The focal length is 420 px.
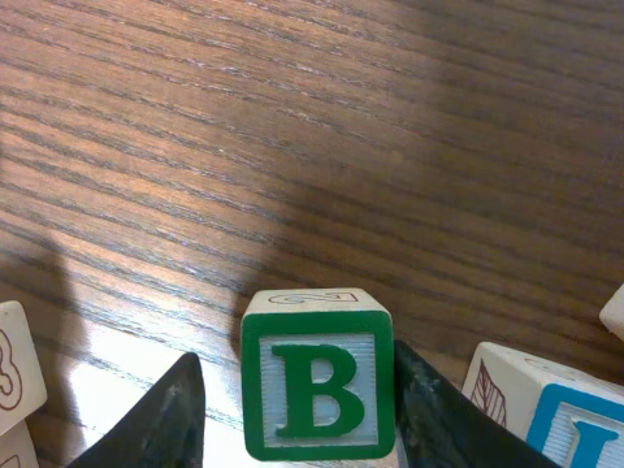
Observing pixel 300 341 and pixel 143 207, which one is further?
pixel 143 207

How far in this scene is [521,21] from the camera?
4.53 inches

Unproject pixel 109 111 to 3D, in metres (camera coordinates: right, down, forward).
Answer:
(-0.055, -0.033, 0.110)

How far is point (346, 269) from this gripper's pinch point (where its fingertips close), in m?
0.04

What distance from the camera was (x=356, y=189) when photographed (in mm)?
114

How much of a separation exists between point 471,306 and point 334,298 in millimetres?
42

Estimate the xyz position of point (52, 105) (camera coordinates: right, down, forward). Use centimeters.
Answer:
(-7.0, -3.5, 10.9)

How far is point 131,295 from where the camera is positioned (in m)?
0.11

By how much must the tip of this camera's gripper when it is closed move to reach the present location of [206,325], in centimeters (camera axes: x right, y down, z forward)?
(-2.2, -1.0, 1.8)

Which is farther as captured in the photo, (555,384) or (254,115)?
(254,115)

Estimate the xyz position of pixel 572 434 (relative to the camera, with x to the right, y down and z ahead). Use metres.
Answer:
(0.051, 0.040, 0.086)

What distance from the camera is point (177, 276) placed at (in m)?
0.11

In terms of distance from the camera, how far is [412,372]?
7.9cm

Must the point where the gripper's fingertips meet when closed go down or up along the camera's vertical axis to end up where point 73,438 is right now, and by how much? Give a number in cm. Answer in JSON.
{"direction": "down", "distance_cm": 2.2}

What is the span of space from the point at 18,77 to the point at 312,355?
0.11 metres

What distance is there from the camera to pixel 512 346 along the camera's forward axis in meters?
0.12

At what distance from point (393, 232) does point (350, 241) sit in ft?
0.04

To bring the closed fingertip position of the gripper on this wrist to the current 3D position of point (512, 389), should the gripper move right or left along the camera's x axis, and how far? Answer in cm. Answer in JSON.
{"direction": "right", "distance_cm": 5.0}

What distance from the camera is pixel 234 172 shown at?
112mm

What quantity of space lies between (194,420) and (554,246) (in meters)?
0.10

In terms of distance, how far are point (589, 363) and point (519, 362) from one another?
3.3 centimetres

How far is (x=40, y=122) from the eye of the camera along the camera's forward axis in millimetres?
109

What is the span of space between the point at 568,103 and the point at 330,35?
0.216 ft

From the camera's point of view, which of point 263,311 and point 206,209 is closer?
point 263,311

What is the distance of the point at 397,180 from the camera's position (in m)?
0.11
